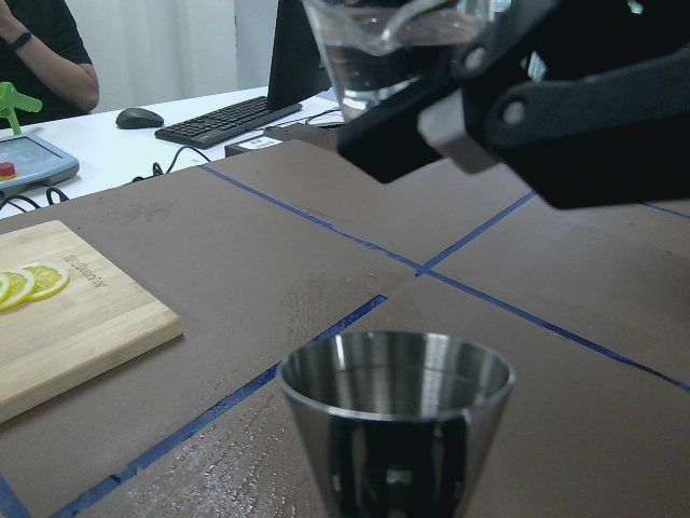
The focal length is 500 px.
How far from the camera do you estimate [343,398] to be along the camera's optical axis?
0.135 metres

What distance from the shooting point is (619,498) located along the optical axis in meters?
0.312

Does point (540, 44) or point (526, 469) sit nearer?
point (540, 44)

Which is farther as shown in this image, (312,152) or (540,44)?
(312,152)

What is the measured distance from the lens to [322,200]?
672mm

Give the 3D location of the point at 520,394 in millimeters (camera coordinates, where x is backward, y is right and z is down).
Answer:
(-384, 134, 102)

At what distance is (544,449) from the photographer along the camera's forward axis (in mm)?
341

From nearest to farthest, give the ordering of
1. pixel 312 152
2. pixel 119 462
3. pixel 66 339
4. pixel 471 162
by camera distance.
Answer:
pixel 471 162 < pixel 119 462 < pixel 66 339 < pixel 312 152

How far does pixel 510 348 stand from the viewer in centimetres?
43.3

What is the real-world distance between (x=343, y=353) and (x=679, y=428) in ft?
1.145

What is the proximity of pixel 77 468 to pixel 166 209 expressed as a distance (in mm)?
367

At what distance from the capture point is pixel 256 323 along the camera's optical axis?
43.8cm

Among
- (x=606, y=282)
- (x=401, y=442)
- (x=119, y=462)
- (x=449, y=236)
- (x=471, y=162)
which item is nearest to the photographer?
(x=401, y=442)

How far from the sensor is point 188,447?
0.324 meters

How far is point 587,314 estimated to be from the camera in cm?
48.4

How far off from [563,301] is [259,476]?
344mm

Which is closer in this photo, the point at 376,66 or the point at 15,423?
the point at 376,66

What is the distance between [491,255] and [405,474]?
50.8cm

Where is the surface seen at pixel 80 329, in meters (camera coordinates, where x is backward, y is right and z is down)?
(-0.390, -0.207, 0.053)

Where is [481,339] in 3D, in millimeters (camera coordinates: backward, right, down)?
(-440, 119, 68)

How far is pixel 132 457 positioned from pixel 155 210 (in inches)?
14.31

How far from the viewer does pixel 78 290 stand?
0.432 m

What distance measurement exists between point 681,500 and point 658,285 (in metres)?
0.288
